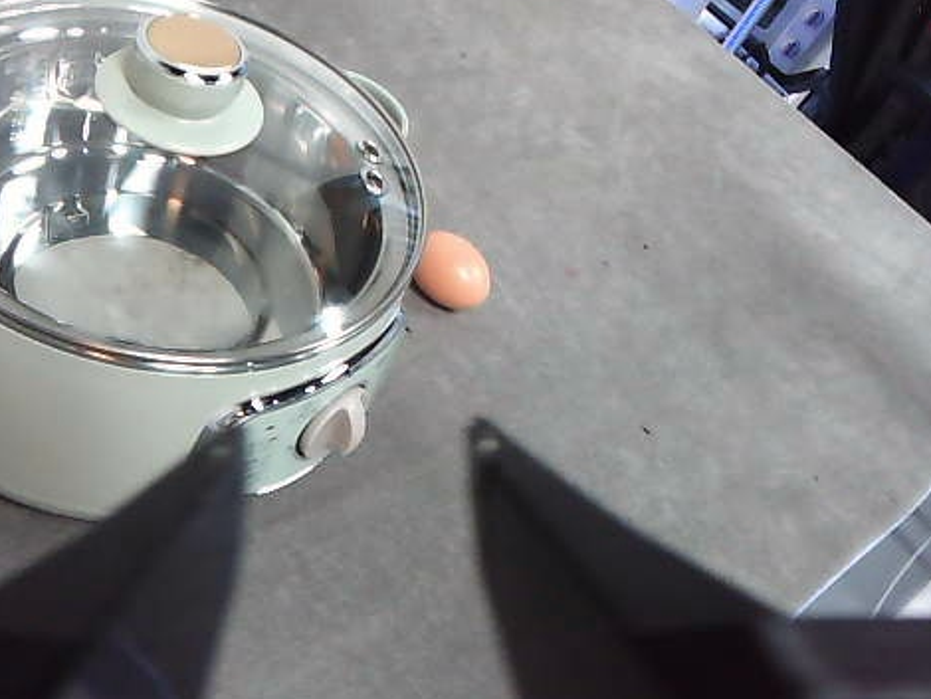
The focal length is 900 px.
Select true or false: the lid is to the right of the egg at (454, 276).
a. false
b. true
a. false
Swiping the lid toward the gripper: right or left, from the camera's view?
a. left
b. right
b. right
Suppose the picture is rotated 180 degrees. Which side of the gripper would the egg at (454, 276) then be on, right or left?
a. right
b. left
b. left
